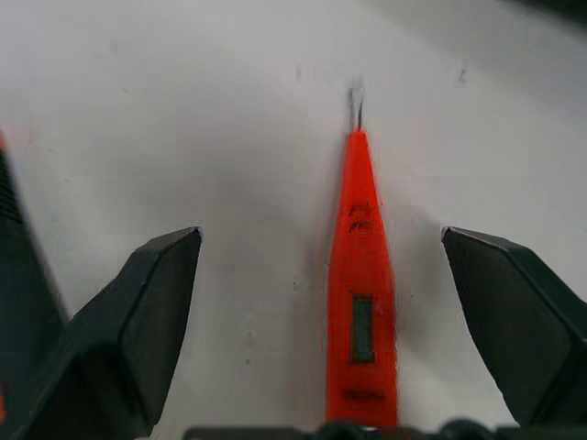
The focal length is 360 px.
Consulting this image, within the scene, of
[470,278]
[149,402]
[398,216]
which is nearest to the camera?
[149,402]

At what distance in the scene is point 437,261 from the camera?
0.10 m

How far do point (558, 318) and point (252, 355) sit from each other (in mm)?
70

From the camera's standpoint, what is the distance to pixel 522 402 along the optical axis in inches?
2.77

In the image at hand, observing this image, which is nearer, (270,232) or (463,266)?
(463,266)

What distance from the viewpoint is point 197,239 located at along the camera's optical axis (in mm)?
100

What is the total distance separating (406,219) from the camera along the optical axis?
107 millimetres

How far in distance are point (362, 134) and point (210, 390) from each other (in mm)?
87

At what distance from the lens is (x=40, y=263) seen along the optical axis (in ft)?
0.37

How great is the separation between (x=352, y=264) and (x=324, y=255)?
12mm

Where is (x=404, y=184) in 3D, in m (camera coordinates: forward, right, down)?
(0.111, 0.034, -0.012)

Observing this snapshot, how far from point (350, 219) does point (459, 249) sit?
0.03 meters

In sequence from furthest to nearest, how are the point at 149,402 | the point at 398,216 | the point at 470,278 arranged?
the point at 398,216, the point at 470,278, the point at 149,402

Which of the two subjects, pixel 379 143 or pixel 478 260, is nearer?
pixel 478 260

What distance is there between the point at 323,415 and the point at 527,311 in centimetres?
5.5

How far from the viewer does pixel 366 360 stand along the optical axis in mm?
87

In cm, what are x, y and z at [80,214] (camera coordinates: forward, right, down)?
(11.6, -6.9, -0.3)

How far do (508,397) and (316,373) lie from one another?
44 mm

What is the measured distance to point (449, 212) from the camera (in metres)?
0.11

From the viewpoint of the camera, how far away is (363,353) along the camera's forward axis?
0.287 ft

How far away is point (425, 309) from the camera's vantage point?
3.88 inches

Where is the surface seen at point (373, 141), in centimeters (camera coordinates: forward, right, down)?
(11.6, 2.6, -2.7)

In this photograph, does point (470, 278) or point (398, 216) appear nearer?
point (470, 278)
